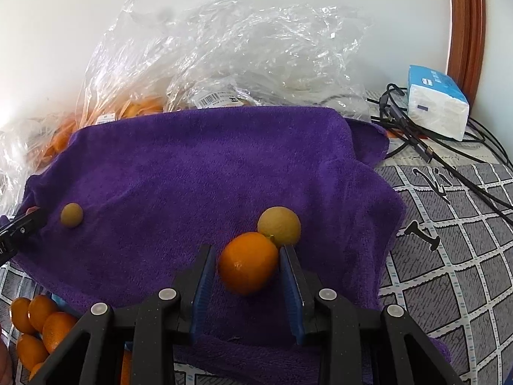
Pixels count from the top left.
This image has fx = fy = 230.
> How wide should I open the fingers to get around the orange at [247, 262]? Measure in cm.
2.9 cm
> Estimate depth: the purple towel. Measure in cm.
19.9 cm
